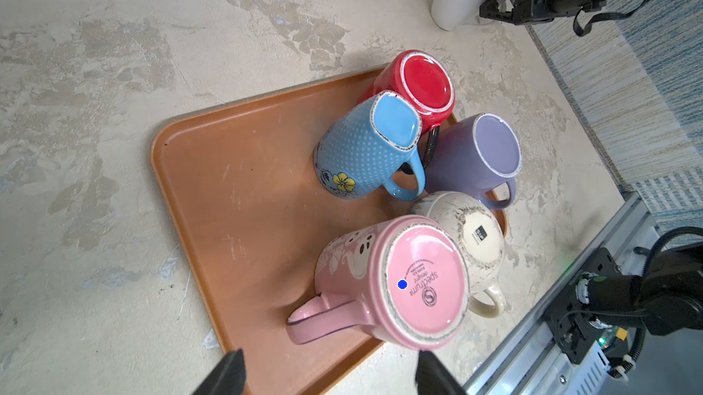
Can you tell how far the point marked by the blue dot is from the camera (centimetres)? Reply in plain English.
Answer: Maybe 19.3 centimeters.
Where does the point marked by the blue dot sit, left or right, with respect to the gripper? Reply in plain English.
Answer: Right, no doubt.
